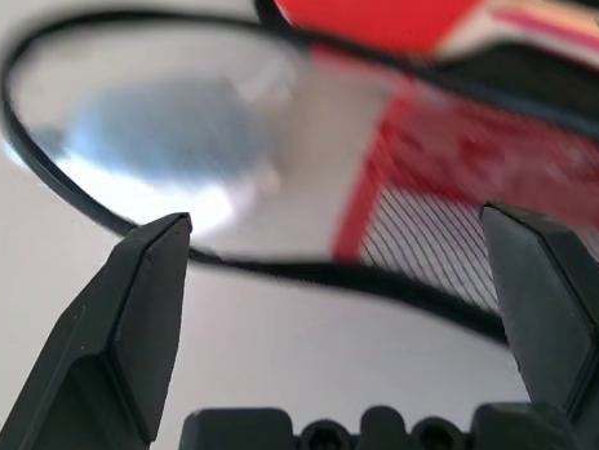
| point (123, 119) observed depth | 0.189 meters |
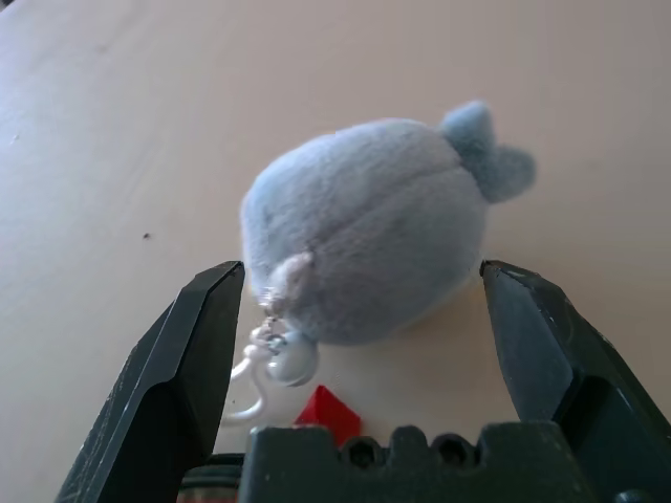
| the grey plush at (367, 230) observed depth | 0.114 meters |
